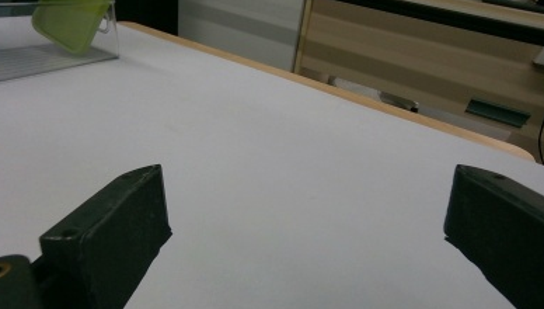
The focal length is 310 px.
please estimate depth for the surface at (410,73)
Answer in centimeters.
132.1
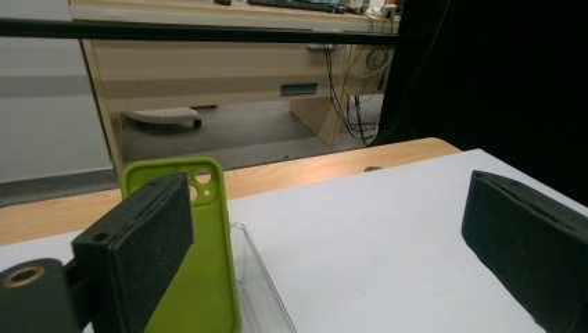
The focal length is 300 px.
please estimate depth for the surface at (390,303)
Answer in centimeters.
29.7
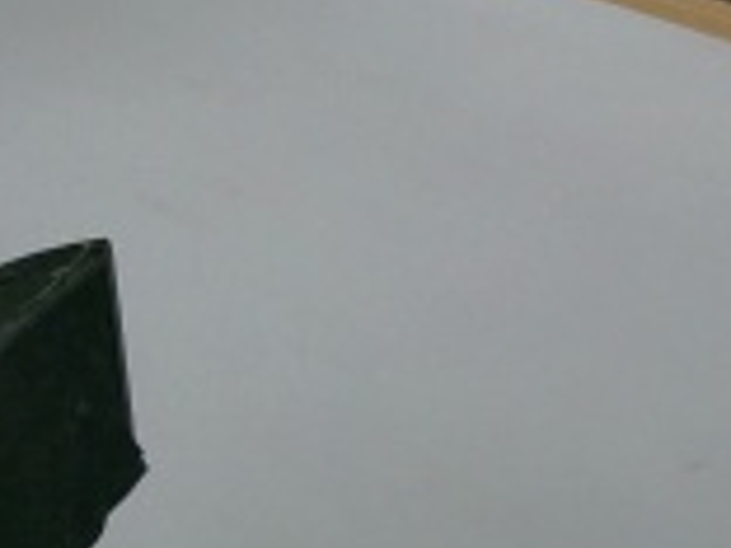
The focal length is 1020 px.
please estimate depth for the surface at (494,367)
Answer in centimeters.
23.4
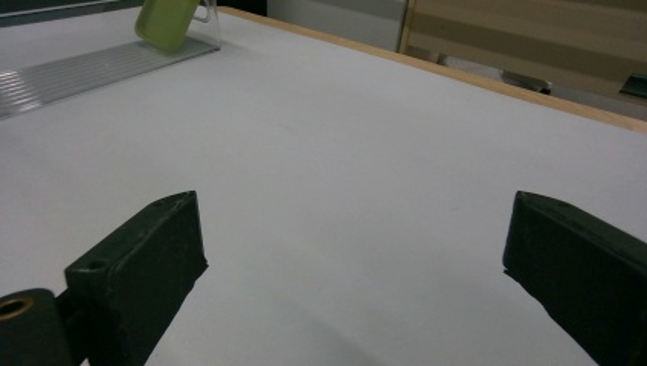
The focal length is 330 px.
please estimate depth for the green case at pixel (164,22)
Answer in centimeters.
35.4
